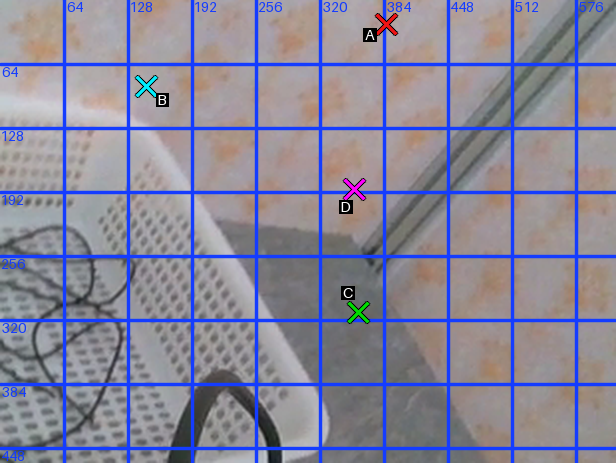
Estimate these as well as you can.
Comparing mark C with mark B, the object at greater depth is mark C.
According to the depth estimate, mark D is 90.6 cm from the camera.
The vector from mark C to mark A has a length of 29.3 cm.
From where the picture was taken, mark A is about 74.6 cm away.
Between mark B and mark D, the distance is 31.0 cm.
